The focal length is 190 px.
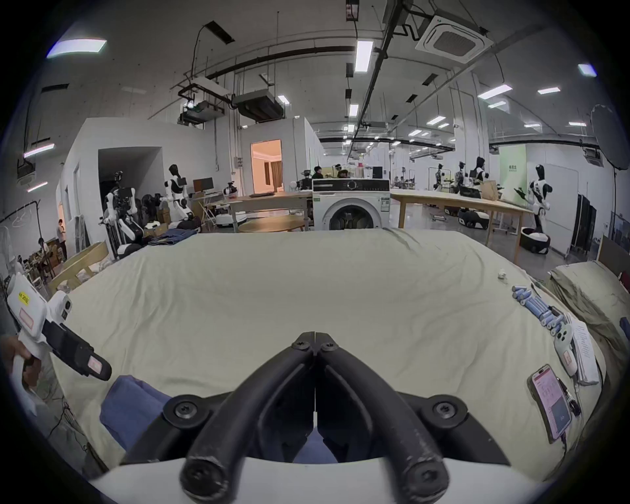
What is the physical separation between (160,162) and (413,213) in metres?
6.973

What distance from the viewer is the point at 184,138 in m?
3.941

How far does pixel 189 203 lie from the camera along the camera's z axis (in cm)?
406.3

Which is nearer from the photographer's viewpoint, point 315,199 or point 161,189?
point 315,199

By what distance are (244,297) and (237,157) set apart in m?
6.623

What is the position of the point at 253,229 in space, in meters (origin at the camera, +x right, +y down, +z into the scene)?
(-0.592, -0.213, 1.717)

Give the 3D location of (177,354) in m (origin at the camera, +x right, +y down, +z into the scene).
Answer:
(-0.258, 0.192, 0.253)

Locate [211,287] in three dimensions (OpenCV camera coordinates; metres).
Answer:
(-0.298, 0.102, 0.479)

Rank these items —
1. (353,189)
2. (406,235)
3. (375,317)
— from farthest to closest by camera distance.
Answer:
(353,189) → (406,235) → (375,317)

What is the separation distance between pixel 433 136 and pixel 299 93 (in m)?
6.236

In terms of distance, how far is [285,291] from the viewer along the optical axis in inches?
18.22

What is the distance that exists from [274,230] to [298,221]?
0.333m

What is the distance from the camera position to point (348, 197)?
1.323m

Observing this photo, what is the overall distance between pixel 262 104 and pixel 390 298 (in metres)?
5.868

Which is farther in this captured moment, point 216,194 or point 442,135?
point 442,135

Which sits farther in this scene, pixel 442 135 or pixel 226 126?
pixel 442 135

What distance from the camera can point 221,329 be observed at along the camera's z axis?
330mm

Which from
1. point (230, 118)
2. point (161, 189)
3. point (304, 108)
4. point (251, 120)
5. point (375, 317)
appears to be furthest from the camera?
point (304, 108)

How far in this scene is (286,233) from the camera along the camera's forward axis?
99.3 cm

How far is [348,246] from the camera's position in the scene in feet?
2.420

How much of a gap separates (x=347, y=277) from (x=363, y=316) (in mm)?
163

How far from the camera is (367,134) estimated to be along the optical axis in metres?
6.978

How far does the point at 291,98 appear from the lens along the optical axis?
6.565 m
